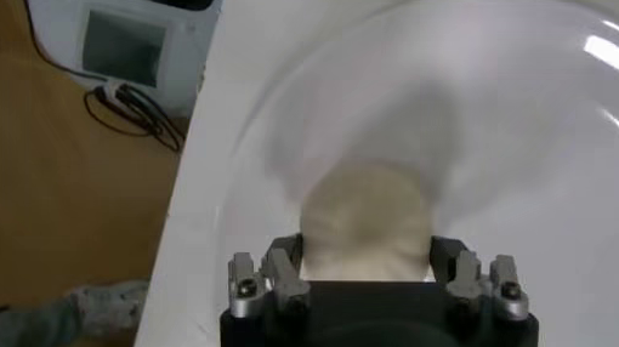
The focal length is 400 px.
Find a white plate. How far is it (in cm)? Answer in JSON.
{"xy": [558, 131], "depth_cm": 24.3}
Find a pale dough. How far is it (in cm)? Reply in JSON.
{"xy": [364, 222], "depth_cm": 22.3}
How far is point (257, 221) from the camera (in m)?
0.249
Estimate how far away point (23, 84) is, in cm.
105.3
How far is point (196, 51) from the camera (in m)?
0.787
